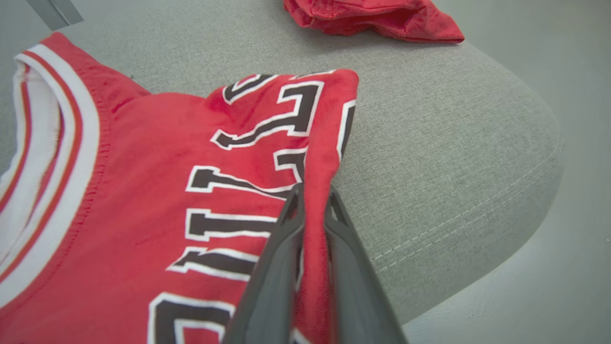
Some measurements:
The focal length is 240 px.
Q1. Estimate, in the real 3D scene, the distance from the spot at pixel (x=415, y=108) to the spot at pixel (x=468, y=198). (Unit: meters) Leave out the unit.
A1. 0.070

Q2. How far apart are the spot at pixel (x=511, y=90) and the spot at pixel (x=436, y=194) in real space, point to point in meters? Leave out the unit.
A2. 0.120

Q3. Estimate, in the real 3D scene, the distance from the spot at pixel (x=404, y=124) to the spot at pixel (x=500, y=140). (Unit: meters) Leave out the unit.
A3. 0.062

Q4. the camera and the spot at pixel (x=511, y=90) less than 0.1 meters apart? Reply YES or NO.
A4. NO.

